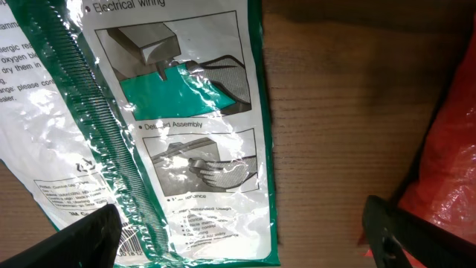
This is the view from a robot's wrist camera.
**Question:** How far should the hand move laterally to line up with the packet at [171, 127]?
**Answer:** 2.8 cm to the left

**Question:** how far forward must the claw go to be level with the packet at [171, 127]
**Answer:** 2.5 cm

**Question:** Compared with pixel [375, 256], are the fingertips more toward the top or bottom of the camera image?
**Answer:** top

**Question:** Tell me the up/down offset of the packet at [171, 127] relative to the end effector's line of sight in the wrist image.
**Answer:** 3.0 cm up

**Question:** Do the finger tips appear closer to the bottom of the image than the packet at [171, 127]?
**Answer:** yes

